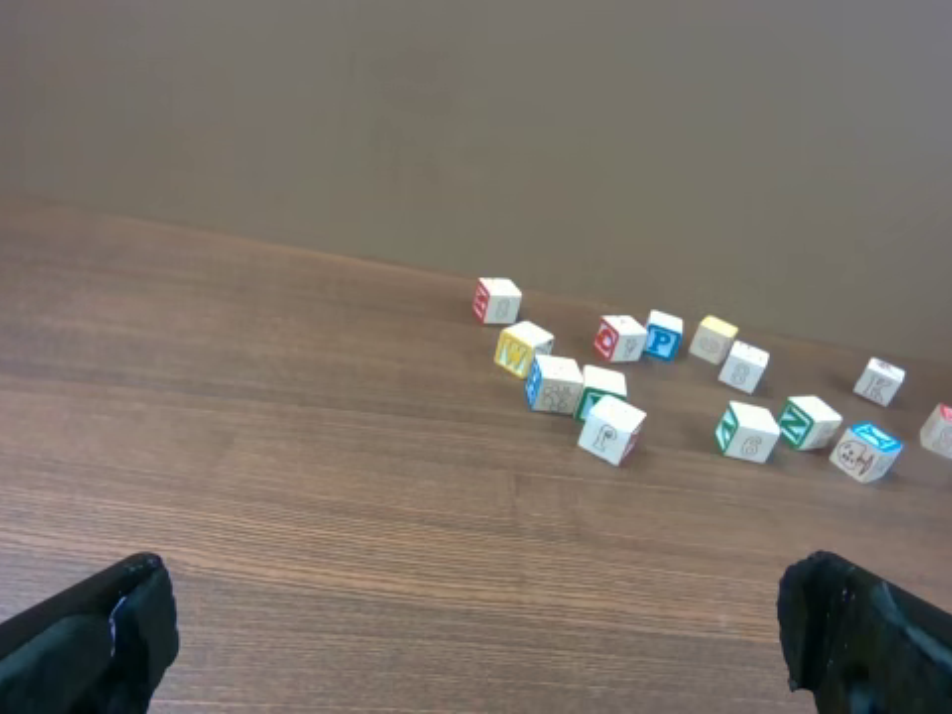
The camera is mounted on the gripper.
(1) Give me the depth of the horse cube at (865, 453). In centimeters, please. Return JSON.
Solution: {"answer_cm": 45.7}
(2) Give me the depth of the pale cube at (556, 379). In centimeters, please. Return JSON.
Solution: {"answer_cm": 44.0}
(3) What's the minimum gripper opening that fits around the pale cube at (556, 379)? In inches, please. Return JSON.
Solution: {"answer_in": 1.4}
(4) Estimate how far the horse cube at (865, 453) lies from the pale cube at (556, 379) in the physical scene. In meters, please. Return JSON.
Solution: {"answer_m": 0.230}
